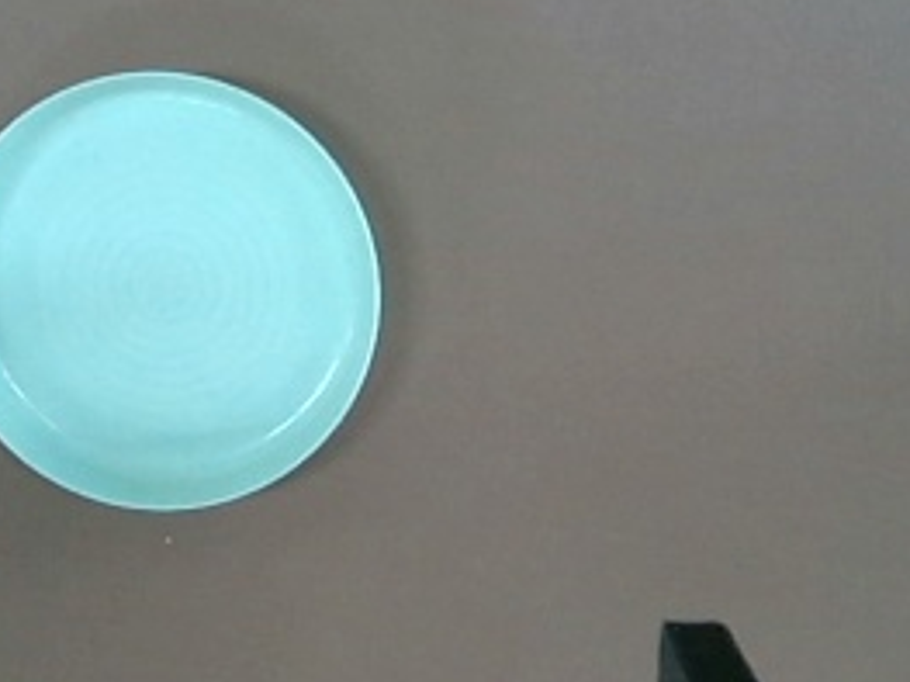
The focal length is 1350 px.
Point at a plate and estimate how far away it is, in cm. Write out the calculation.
Position in the image: (153, 271)
Edges: (159, 74), (159, 507)
Apparent size = 507 - 74 = 433 px
Real size: about 18.4 cm
Distance from the camera = focal length * real size / apparent size = 1350 * 18.4 / 433 = 57.4 cm
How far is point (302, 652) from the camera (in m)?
0.588
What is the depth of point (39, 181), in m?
0.570
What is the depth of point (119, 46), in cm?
56.5
